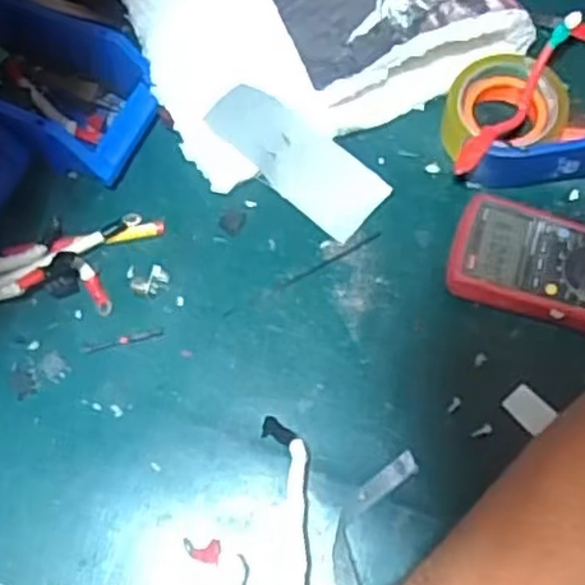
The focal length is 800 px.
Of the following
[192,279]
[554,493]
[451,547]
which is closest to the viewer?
[554,493]

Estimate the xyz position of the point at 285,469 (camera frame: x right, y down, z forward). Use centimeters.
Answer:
(-0.6, 13.7, 62.8)

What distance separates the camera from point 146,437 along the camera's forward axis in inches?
25.16

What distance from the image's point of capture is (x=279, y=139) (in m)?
0.691

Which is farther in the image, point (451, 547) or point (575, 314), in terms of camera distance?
point (575, 314)

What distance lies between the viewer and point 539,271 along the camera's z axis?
2.125ft

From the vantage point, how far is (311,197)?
69.4 centimetres

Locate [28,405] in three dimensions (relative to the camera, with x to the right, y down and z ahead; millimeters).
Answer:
(-215, 92, 642)

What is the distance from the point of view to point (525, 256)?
25.70 inches

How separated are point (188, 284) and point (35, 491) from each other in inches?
8.12

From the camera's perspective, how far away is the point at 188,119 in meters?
0.678

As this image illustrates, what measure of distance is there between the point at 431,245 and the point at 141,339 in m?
0.263

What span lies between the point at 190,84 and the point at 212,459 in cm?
31.8

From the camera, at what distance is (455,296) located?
68.6cm

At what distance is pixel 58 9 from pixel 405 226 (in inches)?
14.12

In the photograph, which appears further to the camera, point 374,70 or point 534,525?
point 374,70

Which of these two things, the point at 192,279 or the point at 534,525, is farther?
the point at 192,279

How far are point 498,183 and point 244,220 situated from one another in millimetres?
229

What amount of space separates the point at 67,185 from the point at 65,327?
13.1 centimetres

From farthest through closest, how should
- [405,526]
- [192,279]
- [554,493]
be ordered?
[192,279] > [405,526] > [554,493]

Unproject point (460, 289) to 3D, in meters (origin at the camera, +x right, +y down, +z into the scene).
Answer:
(0.135, -0.003, 0.654)

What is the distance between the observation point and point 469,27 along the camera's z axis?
0.674 meters

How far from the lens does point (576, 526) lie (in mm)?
393
